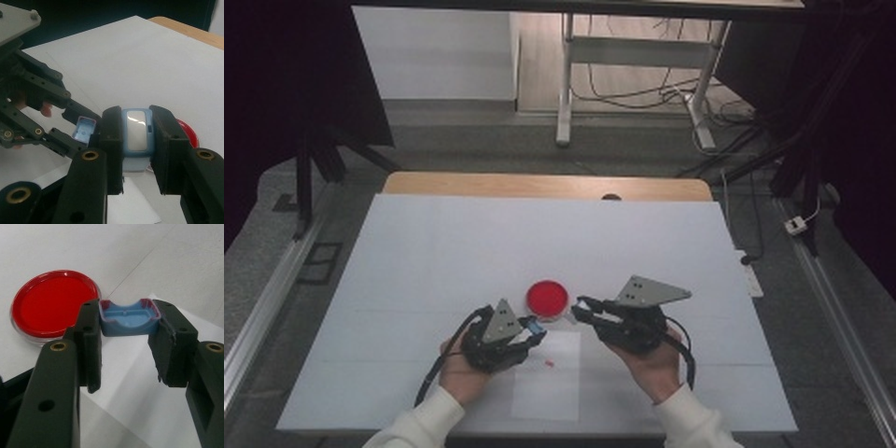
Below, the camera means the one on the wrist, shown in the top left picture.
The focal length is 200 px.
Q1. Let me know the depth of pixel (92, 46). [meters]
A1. about 0.47 m

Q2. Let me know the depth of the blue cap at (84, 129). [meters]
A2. about 0.18 m

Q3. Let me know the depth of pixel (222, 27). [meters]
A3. about 1.55 m

